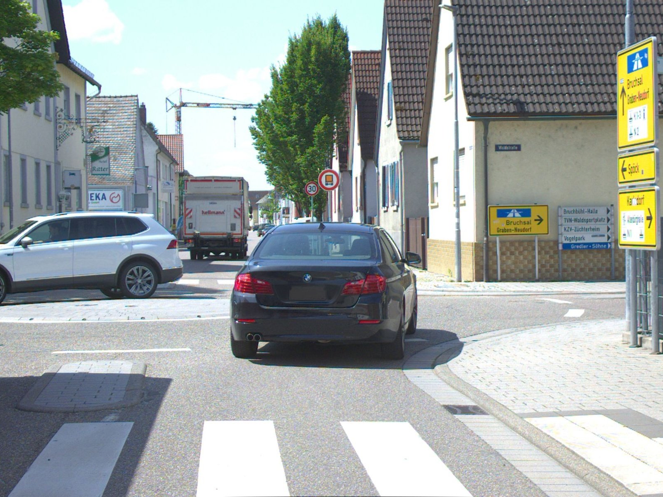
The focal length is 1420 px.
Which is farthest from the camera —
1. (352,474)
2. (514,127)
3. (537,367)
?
(514,127)

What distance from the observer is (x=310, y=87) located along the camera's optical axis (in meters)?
60.6

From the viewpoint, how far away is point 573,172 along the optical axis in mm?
32528

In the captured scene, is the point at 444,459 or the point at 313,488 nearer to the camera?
the point at 313,488

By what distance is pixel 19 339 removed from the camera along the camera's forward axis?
59.4 ft

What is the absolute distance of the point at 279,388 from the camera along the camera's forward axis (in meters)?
13.0

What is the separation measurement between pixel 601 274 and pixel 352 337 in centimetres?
1934

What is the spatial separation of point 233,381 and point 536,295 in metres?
15.0

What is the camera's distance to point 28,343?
17531 mm

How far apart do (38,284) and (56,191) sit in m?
27.7

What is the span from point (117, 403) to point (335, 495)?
3.98 meters

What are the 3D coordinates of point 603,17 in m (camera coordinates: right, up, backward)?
(6.62, 5.58, -34.48)

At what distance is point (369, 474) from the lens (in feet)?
28.0

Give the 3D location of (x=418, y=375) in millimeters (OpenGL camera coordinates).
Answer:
(862, -1259, -14111)

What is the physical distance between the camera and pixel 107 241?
1029 inches

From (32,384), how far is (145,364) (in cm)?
145

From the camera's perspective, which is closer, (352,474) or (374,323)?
(352,474)

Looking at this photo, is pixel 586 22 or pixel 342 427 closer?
pixel 342 427

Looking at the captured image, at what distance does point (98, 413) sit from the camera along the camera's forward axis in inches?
430

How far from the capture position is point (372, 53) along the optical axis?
62.5 meters

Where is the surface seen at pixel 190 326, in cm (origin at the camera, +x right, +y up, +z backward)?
(-194, -106, -1950)

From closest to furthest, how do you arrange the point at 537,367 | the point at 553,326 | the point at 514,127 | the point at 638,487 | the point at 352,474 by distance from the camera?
the point at 638,487, the point at 352,474, the point at 537,367, the point at 553,326, the point at 514,127

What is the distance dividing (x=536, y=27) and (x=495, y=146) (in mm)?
3605
